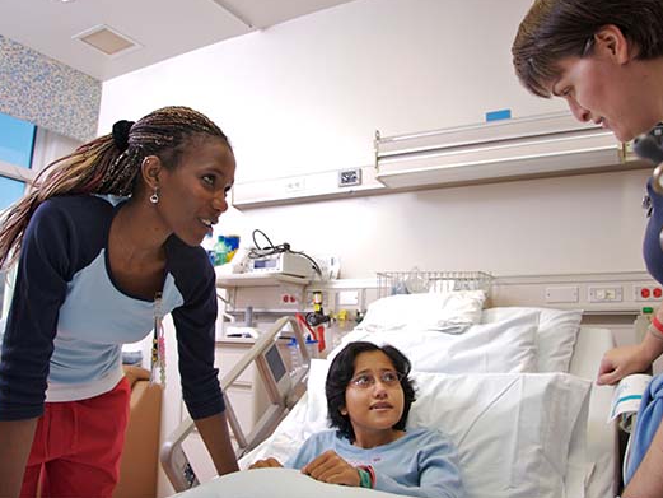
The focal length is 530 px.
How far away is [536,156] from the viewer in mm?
2422

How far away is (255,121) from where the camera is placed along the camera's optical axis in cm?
365

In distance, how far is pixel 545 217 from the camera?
2604 mm

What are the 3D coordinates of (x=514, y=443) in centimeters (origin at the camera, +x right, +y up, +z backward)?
(56, -59, -163)

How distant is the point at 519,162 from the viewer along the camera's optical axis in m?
2.48

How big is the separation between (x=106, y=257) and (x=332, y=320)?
1900 millimetres

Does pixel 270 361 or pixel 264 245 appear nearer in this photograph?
pixel 270 361

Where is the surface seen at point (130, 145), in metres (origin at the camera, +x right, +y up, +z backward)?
(-0.52, 0.27, -1.37)

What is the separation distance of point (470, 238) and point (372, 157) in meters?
0.76

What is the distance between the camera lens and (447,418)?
1799 millimetres

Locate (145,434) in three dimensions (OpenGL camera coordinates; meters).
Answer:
(-1.18, -1.18, -3.39)

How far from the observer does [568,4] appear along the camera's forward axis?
746mm

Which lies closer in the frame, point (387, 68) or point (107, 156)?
point (107, 156)

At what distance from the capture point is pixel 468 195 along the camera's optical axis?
280cm

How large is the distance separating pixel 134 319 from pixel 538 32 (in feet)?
3.61

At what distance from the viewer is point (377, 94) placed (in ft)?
10.5

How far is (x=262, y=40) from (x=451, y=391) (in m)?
2.88

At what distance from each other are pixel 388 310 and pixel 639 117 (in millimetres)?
1779

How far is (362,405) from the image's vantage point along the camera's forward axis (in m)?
1.72

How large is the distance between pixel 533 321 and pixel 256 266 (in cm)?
155

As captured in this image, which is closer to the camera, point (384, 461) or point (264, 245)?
point (384, 461)

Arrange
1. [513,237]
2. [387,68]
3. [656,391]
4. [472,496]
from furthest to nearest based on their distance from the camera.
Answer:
[387,68] > [513,237] > [472,496] > [656,391]

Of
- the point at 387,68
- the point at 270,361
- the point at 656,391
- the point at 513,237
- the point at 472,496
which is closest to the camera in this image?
the point at 656,391
